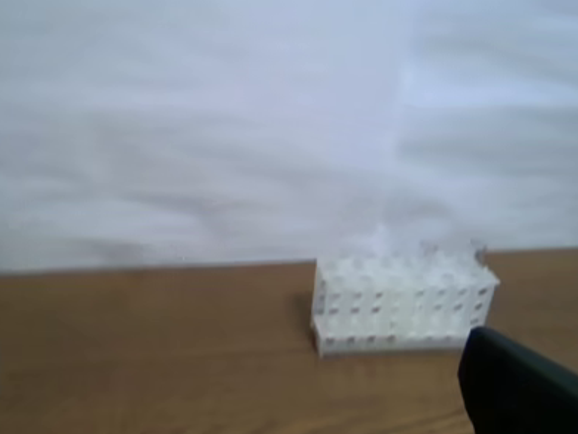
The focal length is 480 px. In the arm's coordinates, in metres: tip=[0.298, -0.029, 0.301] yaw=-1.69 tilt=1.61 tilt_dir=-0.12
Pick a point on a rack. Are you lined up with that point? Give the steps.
Rack: pixel (404, 303)
Where the gripper would land if it went straight down: below the picture
Offset right in the picture ≈ 0.178 m
Offset up in the picture ≈ 0.329 m
Picture right, in the arm's axes = (cos(yaw), sin(yaw)) = (cos(-1.69), sin(-1.69)) = (-0.119, -0.993)
Picture up, in the arm's axes = (-sin(yaw), cos(yaw)) = (0.993, -0.119)
Move = offset right * picture right + offset up * picture up = 0.178 * (-0.119, -0.993) + 0.329 * (0.993, -0.119) = (0.306, -0.216) m
New position = tip + move = (0.298, -0.029) + (0.306, -0.216) = (0.604, -0.245) m
Length of the move = sqrt(0.306^2 + (-0.216)^2) = 0.375 m
Lined up (within 0.02 m)? 0.375 >= 0.02, so no
